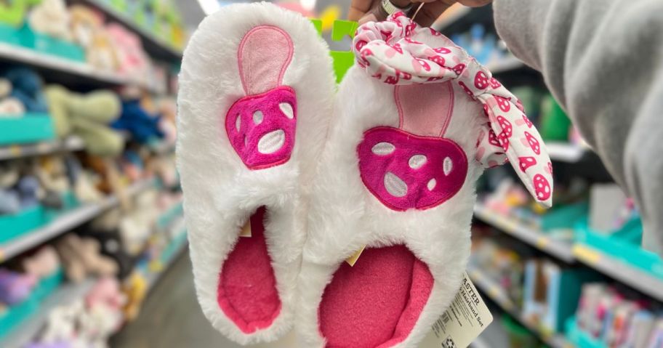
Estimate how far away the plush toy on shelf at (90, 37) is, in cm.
197.1
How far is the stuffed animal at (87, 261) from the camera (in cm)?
194.4
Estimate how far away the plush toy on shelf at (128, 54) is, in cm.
239.3
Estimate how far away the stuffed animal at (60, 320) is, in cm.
157.7
